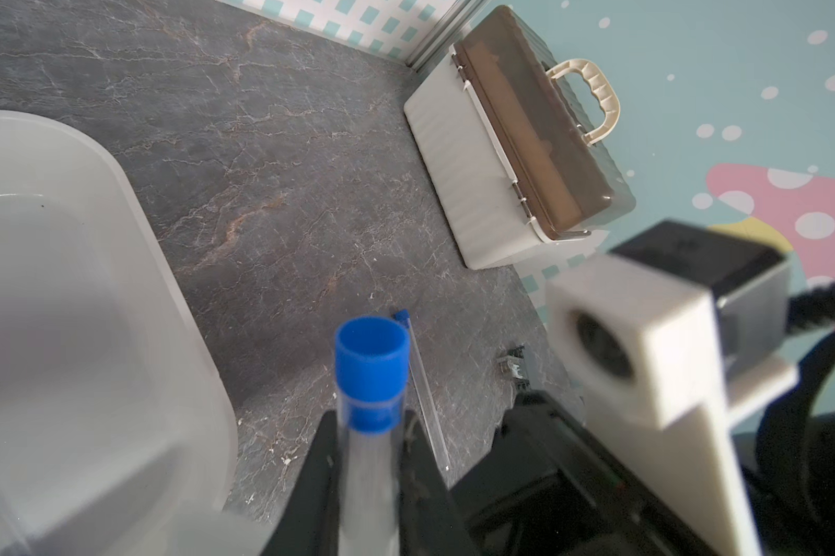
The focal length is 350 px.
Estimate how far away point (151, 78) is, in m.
0.337
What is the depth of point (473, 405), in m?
0.429
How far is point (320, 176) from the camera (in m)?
0.429
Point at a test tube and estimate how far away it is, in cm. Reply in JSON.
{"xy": [373, 339], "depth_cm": 6.9}
